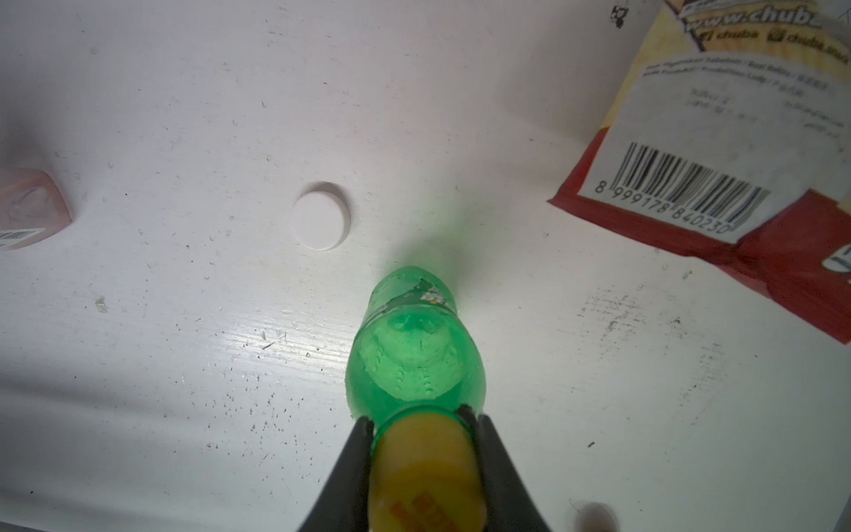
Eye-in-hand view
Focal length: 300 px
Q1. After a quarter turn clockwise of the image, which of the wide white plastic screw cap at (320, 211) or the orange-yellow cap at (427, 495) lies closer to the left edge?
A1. The orange-yellow cap

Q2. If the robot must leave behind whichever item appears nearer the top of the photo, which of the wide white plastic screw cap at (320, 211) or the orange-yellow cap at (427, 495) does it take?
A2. The orange-yellow cap

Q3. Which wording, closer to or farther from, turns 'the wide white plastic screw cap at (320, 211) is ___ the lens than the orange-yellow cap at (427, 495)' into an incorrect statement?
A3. Closer to

